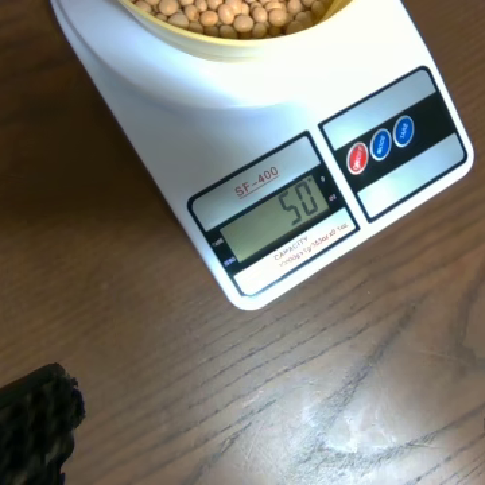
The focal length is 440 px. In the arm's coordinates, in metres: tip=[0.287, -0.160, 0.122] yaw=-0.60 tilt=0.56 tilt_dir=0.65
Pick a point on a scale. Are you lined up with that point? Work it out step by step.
Scale: pixel (299, 146)
Going straight down, the gripper lands at: (237, 326)
Offset right in the picture ≈ 0.026 m
Offset up in the picture ≈ 0.088 m
Picture right, in the arm's axes = (cos(yaw), sin(yaw)) = (cos(-0.60), sin(-0.60)) = (0.825, -0.565)
Picture up, in the arm's axes = (-sin(yaw), cos(yaw)) = (0.565, 0.825)
Move = offset right × picture right + offset up × picture up = 0.026 × (0.825, -0.565) + 0.088 × (0.565, 0.825) = (0.071, 0.058) m
Goal = tip + move = (0.287, -0.160) + (0.071, 0.058) = (0.358, -0.102) m
Length of the move = √(0.071² + 0.058²) = 0.092 m
Lined up (within 0.02 m)? 0.092 ≥ 0.02, so no
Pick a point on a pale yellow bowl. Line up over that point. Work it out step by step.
Pale yellow bowl: pixel (212, 47)
Going straight down, the gripper lands at: (237, 326)
Offset right in the picture ≈ -0.017 m
Offset up in the picture ≈ 0.107 m
Picture right, in the arm's axes = (cos(yaw), sin(yaw)) = (cos(-0.60), sin(-0.60)) = (0.825, -0.565)
Picture up, in the arm's axes = (-sin(yaw), cos(yaw)) = (0.565, 0.825)
Move = offset right × picture right + offset up × picture up = -0.017 × (0.825, -0.565) + 0.107 × (0.565, 0.825) = (0.046, 0.098) m
Goal = tip + move = (0.287, -0.160) + (0.046, 0.098) = (0.333, -0.062) m
Length of the move = √(0.046² + 0.098²) = 0.108 m
Lined up already (within 0.02 m)? 0.108 ≥ 0.02, so no
